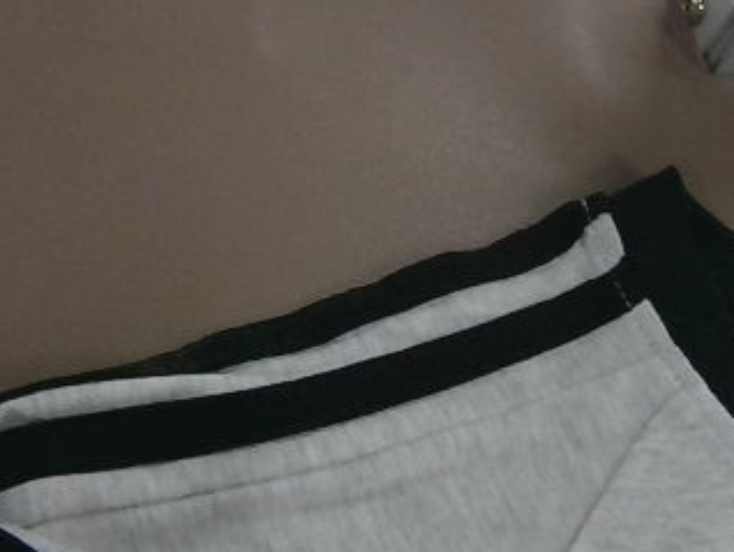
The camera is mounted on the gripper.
Are the camera and pixel (658,546) separated by more than 50 cm? (yes/no) no
What is the range offset of pixel (675,139) behind pixel (358,319) in centimetres? 4.7
For this image, determine the depth of pixel (8,400). I need it in centimetres. 22.0
is pixel (700,276) behind pixel (188,497) depth-wise
(yes/no) yes
